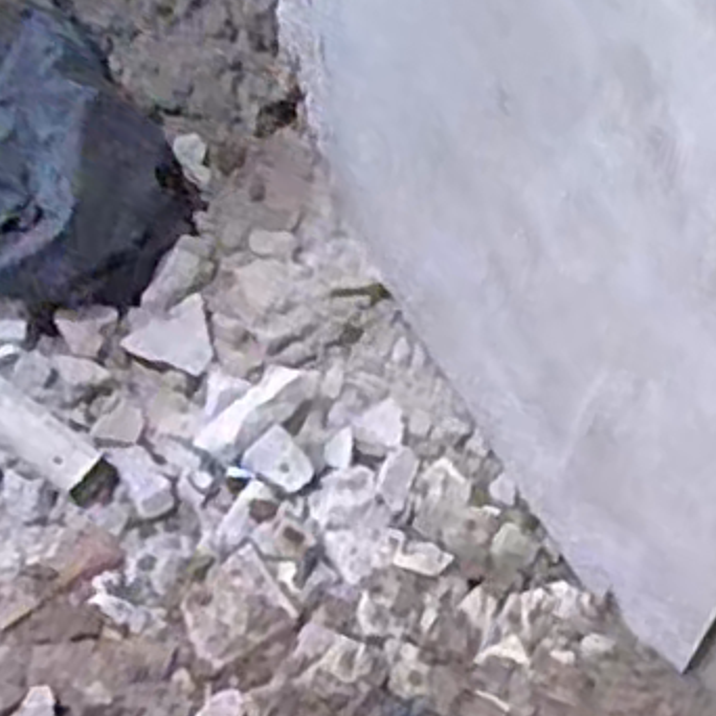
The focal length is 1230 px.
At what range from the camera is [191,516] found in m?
0.842

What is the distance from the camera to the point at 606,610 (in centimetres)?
74.0

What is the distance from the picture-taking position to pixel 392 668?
0.743 meters

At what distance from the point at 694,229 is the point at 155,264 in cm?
53.7

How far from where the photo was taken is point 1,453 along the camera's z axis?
868 mm

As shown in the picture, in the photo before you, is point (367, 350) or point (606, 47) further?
point (367, 350)

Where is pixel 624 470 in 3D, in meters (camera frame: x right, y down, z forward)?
(0.143, 0.060, 0.664)

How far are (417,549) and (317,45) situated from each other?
38.2cm

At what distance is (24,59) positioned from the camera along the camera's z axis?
97.8cm

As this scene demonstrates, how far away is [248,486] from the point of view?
0.846 m

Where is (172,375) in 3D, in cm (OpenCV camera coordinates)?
(-13.6, 1.3, 90.3)

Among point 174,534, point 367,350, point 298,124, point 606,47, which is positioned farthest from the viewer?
point 298,124

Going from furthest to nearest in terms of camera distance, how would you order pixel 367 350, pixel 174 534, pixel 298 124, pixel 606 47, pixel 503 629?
pixel 298 124, pixel 367 350, pixel 174 534, pixel 503 629, pixel 606 47

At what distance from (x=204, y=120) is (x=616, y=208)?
561 millimetres

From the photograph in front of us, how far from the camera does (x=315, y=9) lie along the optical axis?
0.896m

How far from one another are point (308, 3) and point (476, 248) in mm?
255

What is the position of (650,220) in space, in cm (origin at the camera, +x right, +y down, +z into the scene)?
(12.7, -5.9, 54.3)

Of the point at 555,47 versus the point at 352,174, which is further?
the point at 352,174

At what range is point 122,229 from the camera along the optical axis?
94.1cm

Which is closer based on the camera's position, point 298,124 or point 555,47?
point 555,47

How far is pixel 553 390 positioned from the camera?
2.382 feet

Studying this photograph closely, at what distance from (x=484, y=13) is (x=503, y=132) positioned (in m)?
0.069

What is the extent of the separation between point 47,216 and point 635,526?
489 millimetres
